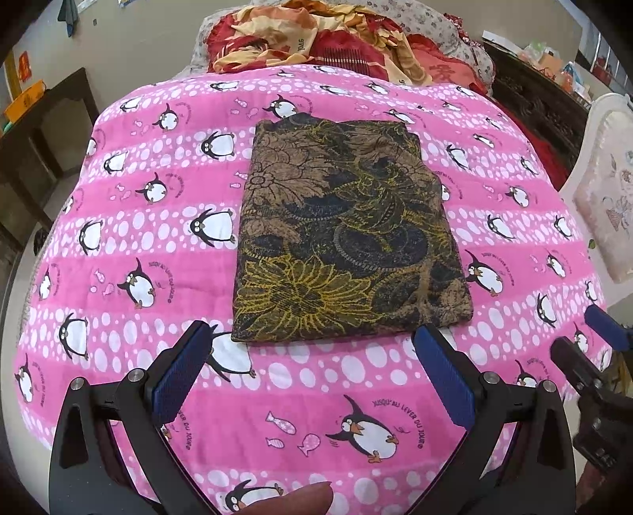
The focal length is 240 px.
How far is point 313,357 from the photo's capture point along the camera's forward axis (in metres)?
0.19

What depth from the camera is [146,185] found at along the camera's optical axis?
0.27 metres

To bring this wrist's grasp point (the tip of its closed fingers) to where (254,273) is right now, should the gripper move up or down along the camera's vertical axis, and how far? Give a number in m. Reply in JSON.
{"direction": "up", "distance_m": 0.024}

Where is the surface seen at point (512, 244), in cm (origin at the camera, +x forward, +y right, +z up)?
(25.3, 27.4, 2.1)

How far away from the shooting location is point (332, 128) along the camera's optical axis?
29.2 centimetres

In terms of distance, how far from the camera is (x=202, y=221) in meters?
0.25

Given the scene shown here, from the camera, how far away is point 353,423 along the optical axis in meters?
0.16

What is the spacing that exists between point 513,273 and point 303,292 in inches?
10.19

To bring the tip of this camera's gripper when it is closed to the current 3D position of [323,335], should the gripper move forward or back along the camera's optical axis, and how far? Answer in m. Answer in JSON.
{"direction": "forward", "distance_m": 0.049}

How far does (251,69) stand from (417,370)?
58.3cm

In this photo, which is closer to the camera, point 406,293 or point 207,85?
point 406,293

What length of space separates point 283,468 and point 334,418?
0.06m

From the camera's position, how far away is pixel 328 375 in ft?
0.59

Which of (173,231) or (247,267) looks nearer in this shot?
(247,267)

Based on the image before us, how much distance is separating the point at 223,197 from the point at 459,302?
0.908 ft

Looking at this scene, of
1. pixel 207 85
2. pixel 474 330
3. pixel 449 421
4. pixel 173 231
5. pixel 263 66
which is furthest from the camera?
pixel 263 66

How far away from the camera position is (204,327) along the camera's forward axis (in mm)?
102

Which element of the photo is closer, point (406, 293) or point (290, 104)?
point (406, 293)

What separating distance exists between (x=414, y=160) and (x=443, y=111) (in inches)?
11.11

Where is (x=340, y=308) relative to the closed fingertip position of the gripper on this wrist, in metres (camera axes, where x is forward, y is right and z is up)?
(0.057, 0.021, -0.003)

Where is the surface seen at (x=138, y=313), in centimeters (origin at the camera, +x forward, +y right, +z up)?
(19.5, -17.4, -5.3)

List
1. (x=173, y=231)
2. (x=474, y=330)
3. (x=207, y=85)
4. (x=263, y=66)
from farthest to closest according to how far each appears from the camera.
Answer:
1. (x=263, y=66)
2. (x=207, y=85)
3. (x=173, y=231)
4. (x=474, y=330)

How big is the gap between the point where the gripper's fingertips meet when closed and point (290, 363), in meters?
0.08

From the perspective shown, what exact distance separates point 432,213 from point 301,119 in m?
0.21

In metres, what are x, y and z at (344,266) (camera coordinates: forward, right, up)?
(0.205, 0.027, -0.005)

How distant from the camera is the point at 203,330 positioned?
100 millimetres

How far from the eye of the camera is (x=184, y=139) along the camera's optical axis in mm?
298
